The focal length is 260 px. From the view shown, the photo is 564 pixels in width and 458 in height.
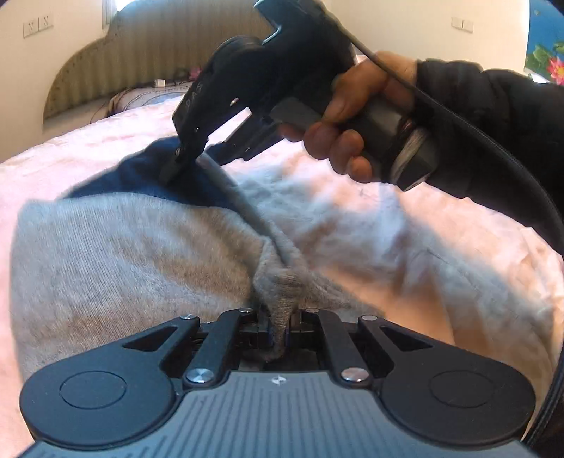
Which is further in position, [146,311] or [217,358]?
[146,311]

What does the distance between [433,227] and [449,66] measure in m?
0.166

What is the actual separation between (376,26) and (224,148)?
2.255 m

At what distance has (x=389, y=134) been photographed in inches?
5.96

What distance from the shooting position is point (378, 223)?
0.806ft

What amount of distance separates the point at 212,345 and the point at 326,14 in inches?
7.70

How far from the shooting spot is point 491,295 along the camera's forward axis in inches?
6.94

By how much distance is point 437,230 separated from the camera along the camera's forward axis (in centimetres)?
24.0

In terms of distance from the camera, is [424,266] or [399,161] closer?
[399,161]

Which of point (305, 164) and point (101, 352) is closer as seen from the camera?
point (101, 352)

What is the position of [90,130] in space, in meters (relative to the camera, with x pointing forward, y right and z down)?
(0.486, -0.453, -0.253)

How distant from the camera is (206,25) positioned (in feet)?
3.742

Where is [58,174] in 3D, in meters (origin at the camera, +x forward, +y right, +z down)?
(0.319, -0.365, -0.101)

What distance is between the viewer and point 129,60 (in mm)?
984

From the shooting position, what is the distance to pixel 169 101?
64.3 centimetres

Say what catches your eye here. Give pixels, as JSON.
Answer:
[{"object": "black cable", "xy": [458, 116]}]

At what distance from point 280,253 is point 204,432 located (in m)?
0.132

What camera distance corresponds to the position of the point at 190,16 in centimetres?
104.1
